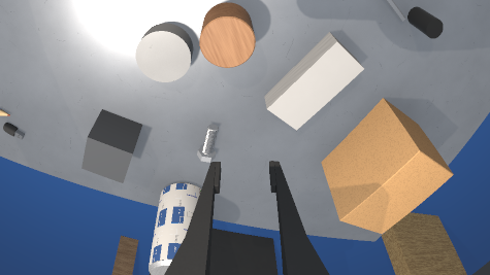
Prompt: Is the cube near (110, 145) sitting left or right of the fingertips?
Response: Left.

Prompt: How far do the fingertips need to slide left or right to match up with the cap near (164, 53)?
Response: Left by 71 millimeters.

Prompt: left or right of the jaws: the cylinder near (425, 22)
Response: Right.

